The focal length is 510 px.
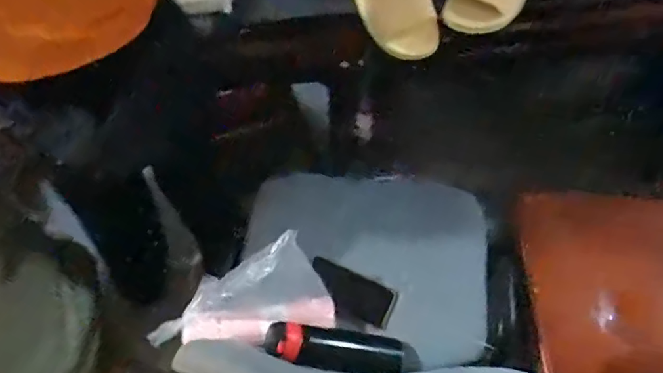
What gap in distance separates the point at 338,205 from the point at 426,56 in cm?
36.2

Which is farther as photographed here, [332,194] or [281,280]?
[332,194]

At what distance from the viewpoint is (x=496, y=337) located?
0.995 metres

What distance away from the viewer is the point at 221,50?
0.920 meters

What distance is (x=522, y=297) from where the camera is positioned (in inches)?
39.42

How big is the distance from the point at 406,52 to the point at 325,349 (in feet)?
1.709

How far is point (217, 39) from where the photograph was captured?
2.947 ft

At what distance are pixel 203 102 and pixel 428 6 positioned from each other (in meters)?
0.445

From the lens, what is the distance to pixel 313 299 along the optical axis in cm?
87.5

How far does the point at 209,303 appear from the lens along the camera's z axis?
0.866 meters

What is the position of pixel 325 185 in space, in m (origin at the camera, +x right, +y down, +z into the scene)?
(-0.012, -0.002, 1.101)

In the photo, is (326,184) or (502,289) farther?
(326,184)

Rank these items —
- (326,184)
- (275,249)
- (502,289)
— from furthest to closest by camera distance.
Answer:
(326,184) → (502,289) → (275,249)

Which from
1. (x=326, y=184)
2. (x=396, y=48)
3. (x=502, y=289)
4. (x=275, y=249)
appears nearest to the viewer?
(x=275, y=249)

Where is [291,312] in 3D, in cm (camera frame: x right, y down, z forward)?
(-6.7, 20.9, 85.4)

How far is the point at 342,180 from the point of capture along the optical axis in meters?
1.069

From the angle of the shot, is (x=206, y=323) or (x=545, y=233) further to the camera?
(x=545, y=233)

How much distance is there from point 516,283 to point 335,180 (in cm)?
41.3

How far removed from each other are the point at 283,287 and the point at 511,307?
0.455 m

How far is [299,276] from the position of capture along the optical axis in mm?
874

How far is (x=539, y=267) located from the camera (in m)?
0.987

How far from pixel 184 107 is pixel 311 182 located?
0.305 meters

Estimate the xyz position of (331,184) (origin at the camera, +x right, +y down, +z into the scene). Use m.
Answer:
(0.001, -0.003, 1.090)
